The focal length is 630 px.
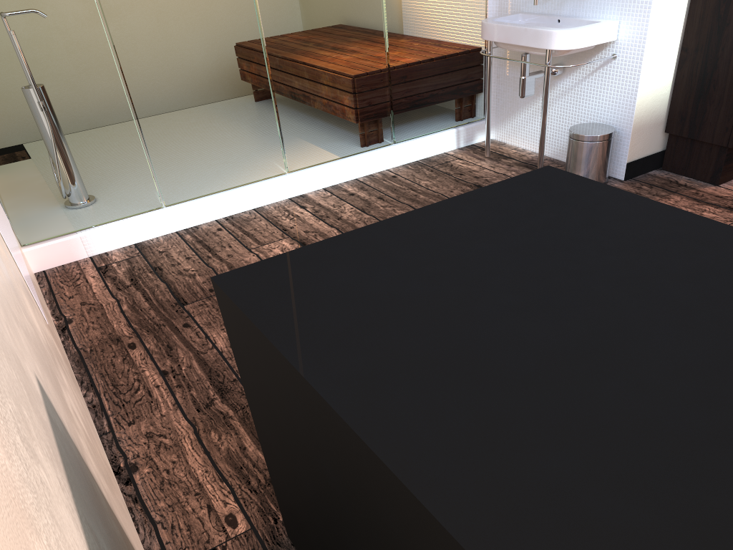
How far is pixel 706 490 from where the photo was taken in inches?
25.1

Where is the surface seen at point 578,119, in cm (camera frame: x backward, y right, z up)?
(-340, 113, 97)

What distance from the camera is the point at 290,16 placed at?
120 inches

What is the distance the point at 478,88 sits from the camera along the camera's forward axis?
3844 millimetres

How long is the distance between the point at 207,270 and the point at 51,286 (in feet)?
2.28

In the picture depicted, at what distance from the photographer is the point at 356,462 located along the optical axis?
80 cm

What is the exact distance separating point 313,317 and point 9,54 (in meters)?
2.29

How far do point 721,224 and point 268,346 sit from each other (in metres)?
0.81

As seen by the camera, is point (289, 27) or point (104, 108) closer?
point (104, 108)

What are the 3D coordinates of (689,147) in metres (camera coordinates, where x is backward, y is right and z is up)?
(-3.19, 1.63, 0.77)

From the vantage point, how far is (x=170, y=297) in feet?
8.66

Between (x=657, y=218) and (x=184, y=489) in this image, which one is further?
(x=184, y=489)

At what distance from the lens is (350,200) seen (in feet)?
11.1

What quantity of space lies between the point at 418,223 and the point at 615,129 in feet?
7.97

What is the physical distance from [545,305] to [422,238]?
300mm

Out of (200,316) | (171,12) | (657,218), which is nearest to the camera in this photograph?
(657,218)

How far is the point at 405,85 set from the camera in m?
3.56

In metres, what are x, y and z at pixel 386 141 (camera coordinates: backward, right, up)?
(-3.67, 0.12, 0.92)

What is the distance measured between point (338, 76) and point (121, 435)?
2.18 metres

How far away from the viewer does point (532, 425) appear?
732 millimetres

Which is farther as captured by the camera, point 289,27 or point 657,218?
point 289,27

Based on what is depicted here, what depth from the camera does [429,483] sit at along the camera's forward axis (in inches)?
26.6

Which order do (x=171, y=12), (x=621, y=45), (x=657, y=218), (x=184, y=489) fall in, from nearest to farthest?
(x=657, y=218), (x=184, y=489), (x=171, y=12), (x=621, y=45)
